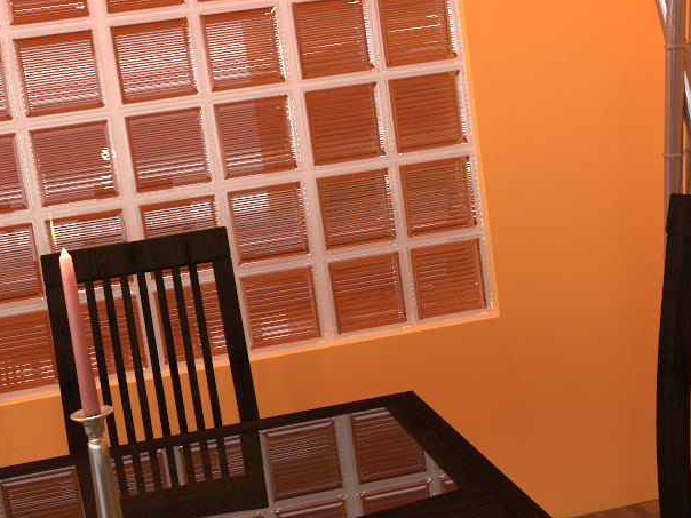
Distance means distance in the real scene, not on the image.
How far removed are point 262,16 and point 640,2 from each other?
0.79 meters

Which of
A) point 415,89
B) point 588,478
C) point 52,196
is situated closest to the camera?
point 52,196

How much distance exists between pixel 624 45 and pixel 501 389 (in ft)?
2.52

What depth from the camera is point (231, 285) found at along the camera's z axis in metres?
1.52

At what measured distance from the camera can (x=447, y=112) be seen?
6.91 ft

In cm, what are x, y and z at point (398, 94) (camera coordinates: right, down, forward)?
(11, -34, 207)

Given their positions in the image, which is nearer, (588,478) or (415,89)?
(415,89)

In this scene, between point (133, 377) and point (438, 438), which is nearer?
point (438, 438)

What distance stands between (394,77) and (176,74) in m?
0.44

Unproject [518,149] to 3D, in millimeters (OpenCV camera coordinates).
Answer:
(360, -229, 2126)

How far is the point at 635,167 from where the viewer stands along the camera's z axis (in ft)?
7.16

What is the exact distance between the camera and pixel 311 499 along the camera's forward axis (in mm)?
1012

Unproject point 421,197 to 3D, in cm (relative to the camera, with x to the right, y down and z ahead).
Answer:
(16, -13, 211)

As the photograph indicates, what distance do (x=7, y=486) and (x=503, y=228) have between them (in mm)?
1258

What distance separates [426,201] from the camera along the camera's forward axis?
2.12 m

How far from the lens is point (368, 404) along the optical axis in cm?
130

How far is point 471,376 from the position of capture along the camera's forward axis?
2164 mm

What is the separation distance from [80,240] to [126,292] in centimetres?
52

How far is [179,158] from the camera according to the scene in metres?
2.00

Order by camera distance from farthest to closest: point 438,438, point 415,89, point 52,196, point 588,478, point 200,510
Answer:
1. point 588,478
2. point 415,89
3. point 52,196
4. point 438,438
5. point 200,510

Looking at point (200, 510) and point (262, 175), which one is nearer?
point (200, 510)

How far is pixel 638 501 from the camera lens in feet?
7.48

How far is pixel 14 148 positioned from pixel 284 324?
639 millimetres
